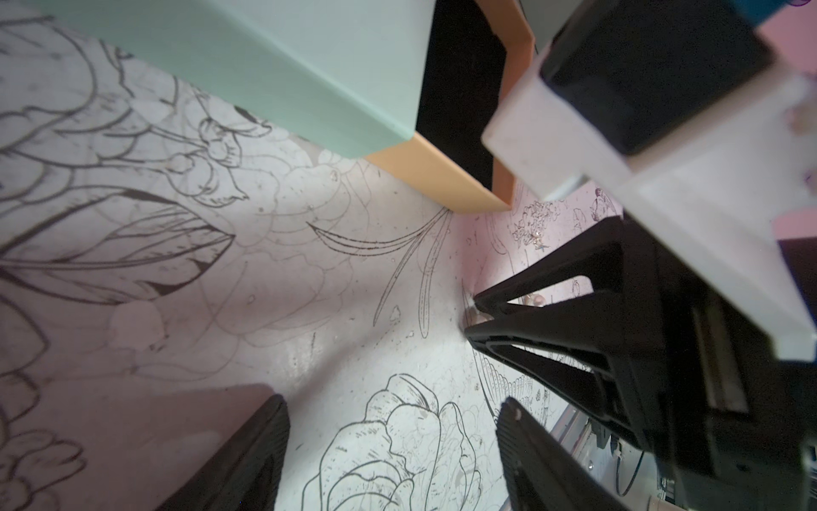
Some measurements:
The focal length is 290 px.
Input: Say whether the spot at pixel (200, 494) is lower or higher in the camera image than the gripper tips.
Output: lower
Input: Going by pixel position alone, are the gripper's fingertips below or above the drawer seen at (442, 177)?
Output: below
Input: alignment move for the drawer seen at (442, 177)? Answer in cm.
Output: 1.9 centimeters to the right, 6.1 centimeters up
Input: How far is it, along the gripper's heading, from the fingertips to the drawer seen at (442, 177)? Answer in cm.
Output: around 5.3 centimeters
